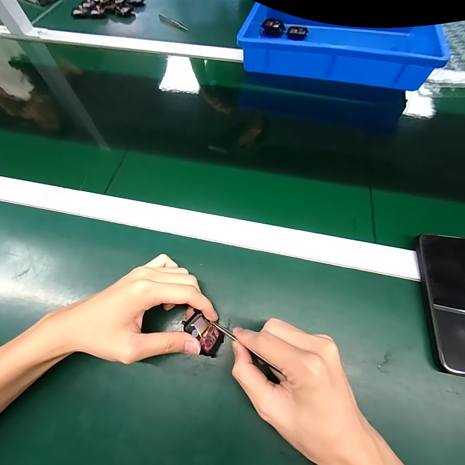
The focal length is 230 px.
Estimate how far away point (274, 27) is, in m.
0.549
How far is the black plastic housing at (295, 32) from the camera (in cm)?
55.7
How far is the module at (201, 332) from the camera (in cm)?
25.9
